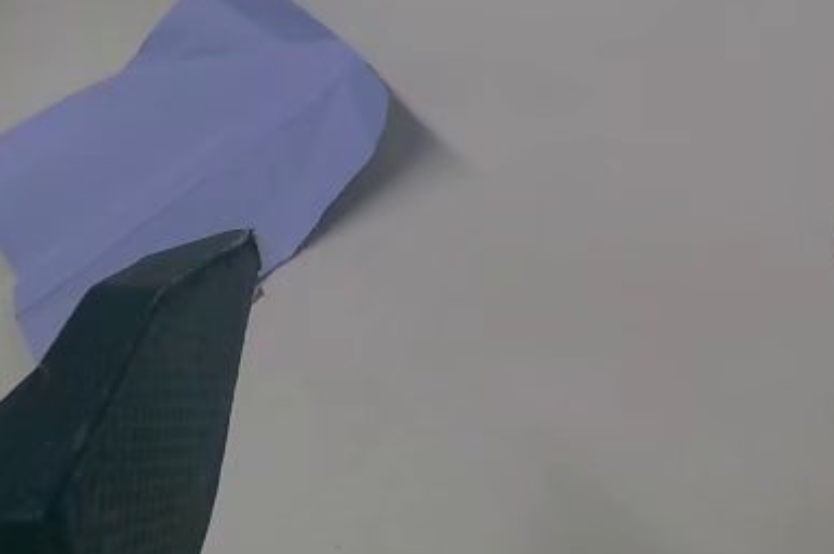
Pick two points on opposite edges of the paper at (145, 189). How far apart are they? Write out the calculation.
True size ≈ 12.8 cm
Edge pixels: (15, 300), (331, 33)
Size in the image = sqrt((331 - 15)^2 + (300 - 33)^2) = 414 px
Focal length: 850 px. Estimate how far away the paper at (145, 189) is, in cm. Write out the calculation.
Distance = focal length * true size / size in the image = 850 * 12.8 / 414 = 26.3 cm
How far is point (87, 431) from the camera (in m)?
0.06
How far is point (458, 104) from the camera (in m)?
0.27
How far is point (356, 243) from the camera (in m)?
0.24
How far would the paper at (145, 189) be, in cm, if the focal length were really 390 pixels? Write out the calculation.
Distance = focal length * true size / size in the image = 390 * 12.8 / 414 = 12.1 cm
